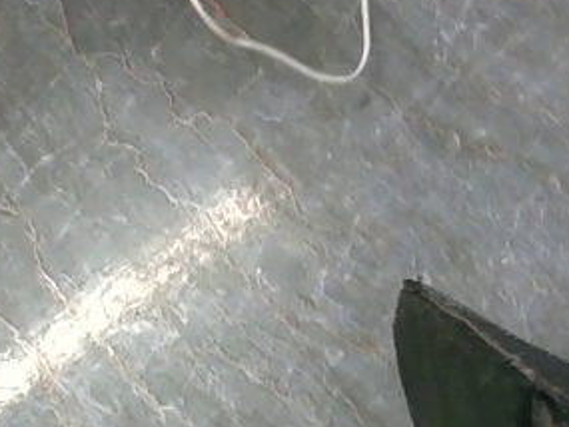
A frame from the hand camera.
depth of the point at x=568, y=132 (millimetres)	288
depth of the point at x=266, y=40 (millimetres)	305
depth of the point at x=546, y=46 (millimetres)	294
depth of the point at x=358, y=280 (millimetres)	287
